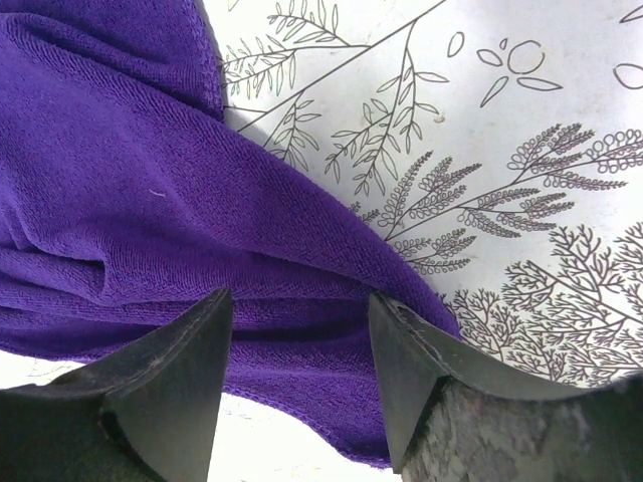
Where's the purple towel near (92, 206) relative to the claw, left or right?
left
The purple towel — depth, in cm? A rough figure will do. Leave out the unit.
19
